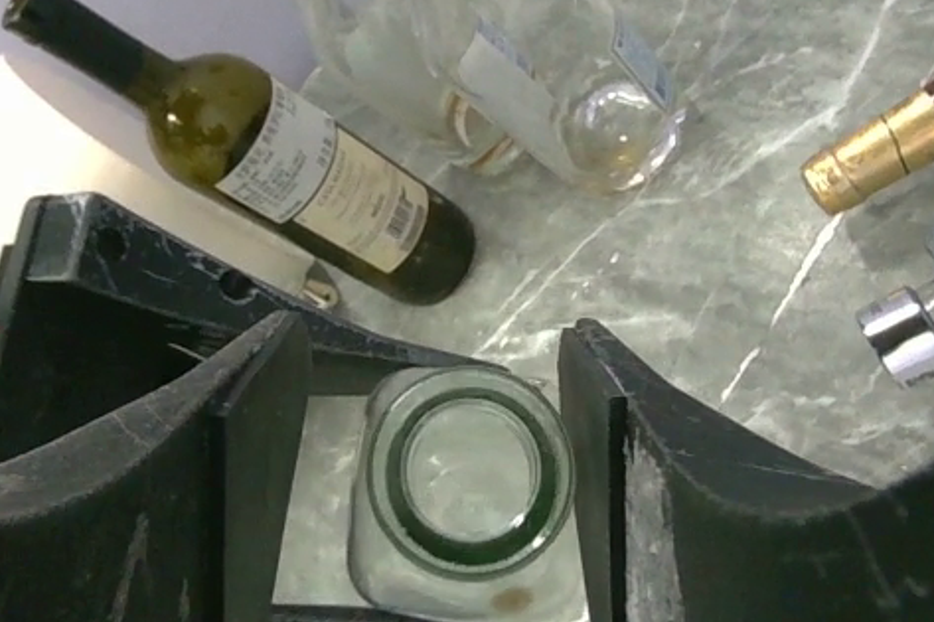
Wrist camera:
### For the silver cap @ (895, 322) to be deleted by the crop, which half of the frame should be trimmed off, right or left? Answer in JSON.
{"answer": "right"}

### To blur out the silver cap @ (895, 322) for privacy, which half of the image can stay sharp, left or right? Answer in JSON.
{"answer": "left"}

